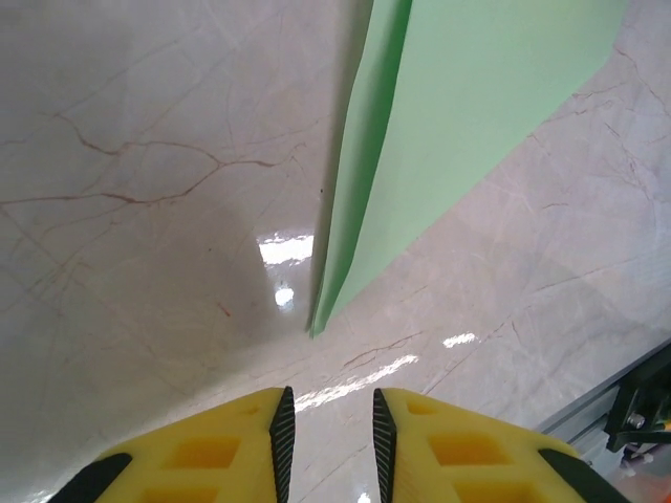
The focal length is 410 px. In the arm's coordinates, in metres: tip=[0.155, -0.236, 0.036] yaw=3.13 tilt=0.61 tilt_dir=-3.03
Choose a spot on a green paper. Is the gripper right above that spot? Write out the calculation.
Green paper: at (459, 78)
Where the gripper would land: (283, 358)
Gap right in the image ≈ 0.055 m
Gap up in the image ≈ 0.070 m
Image right, in the arm's axes = (cos(yaw), sin(yaw)) = (cos(3.13), sin(3.13)) = (-1.000, 0.012)
Image up, in the arm's axes = (-sin(yaw), cos(yaw)) = (-0.012, -1.000)
Move = gap right * image right + gap up * image up = 0.055 * (-1.000, 0.012) + 0.070 * (-0.012, -1.000) = (-0.056, -0.069) m
Target = tip + move = (0.155, -0.236) + (-0.056, -0.069) = (0.099, -0.305) m
Distance to move = sqrt((-0.056)^2 + (-0.069)^2) = 0.089 m
Lined up (within 0.02 m)? 0.089 >= 0.02, so no
